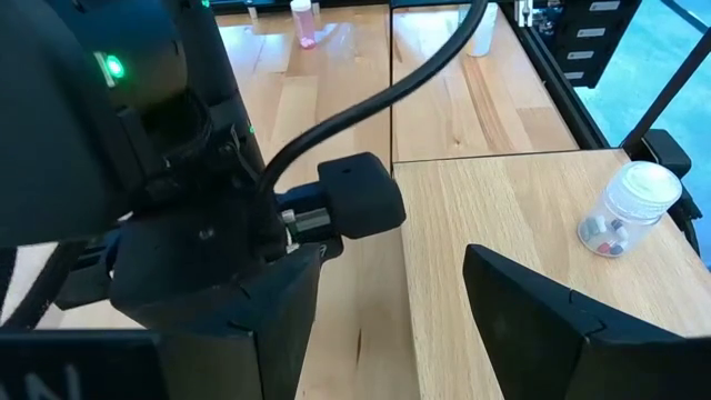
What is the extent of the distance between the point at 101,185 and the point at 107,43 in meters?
0.034

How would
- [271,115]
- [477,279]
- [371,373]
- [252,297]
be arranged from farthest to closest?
[271,115], [371,373], [477,279], [252,297]

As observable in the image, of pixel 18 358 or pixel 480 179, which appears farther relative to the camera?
pixel 480 179

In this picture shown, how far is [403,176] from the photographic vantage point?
301 millimetres

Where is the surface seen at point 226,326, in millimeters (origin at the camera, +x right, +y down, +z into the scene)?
(-23, 21, 61)

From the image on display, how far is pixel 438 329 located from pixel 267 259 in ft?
0.424

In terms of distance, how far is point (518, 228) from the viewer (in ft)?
0.863

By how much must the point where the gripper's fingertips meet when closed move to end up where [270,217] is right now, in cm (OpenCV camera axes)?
(-4.6, -1.4, 3.8)

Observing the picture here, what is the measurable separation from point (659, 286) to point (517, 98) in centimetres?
27.0

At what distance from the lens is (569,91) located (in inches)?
16.78

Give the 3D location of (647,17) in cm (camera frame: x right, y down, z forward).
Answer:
(168.0, -108.8, 207.5)

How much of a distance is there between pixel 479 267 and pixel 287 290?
51 mm

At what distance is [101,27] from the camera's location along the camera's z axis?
8.5 cm

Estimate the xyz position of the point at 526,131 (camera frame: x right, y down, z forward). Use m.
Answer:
(0.184, -0.079, 0.393)

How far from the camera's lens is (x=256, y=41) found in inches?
21.80

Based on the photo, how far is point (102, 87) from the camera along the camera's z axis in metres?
0.082

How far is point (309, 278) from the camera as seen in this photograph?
9.3 centimetres

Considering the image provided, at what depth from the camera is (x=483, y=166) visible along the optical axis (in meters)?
0.303

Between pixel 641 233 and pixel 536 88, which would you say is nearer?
pixel 641 233

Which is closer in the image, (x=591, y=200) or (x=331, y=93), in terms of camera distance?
(x=591, y=200)

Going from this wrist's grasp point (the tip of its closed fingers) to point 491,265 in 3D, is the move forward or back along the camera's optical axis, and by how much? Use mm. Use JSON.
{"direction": "back", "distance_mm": 20}

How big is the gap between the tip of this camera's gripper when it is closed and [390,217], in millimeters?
81

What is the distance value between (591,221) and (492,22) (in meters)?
0.335

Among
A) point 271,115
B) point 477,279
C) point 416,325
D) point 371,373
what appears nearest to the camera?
point 477,279

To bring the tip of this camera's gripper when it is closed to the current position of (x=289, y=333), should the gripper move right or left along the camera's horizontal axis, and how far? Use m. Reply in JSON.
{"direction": "left", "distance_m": 0.025}

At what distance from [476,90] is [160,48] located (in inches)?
16.03

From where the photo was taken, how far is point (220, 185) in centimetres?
15.1
